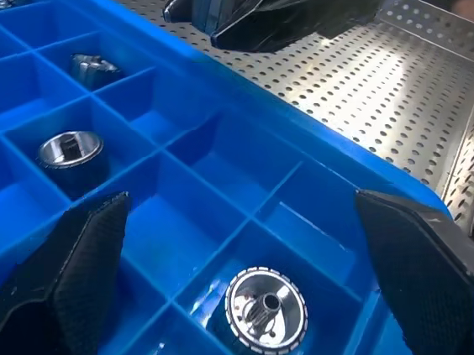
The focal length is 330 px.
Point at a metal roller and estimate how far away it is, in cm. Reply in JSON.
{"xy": [260, 317], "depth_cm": 13.5}
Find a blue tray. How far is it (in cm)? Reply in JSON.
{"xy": [239, 183], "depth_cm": 20.2}
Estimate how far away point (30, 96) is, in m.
0.220
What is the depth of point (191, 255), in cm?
17.0
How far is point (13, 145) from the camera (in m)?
0.166
